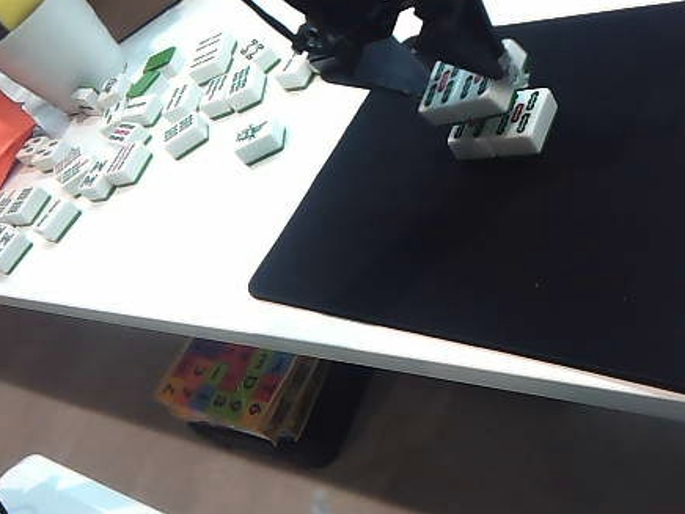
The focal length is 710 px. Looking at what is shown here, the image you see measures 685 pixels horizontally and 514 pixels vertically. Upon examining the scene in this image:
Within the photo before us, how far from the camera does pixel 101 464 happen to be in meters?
1.908

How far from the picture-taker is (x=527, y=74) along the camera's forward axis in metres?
0.521

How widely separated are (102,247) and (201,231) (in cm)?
14.4

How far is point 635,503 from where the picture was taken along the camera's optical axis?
3.621ft

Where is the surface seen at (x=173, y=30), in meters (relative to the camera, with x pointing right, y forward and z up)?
(-0.235, 1.034, 0.318)

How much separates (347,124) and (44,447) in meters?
1.800

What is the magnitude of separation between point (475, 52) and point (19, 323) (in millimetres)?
2535

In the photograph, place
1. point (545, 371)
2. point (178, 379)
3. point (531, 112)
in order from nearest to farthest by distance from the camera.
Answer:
1. point (545, 371)
2. point (531, 112)
3. point (178, 379)

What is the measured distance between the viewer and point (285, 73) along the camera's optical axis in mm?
713

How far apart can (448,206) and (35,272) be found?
1.666 feet

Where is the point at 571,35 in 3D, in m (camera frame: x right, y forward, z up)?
(0.172, 0.528, 0.167)

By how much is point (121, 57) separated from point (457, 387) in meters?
0.857

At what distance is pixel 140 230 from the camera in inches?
28.58

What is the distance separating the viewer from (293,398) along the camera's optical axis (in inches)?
55.81

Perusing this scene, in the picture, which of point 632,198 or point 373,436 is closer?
point 632,198

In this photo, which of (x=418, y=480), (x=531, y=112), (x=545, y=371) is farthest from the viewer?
(x=418, y=480)

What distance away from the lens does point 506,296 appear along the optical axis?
415 mm

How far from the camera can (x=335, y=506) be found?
4.667 feet

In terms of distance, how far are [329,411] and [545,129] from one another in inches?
44.02

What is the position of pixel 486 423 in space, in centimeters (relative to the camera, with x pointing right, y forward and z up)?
(27.4, 134.4, -31.8)

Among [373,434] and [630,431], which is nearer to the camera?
[630,431]

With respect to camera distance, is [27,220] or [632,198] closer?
[632,198]

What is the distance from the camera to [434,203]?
0.500m
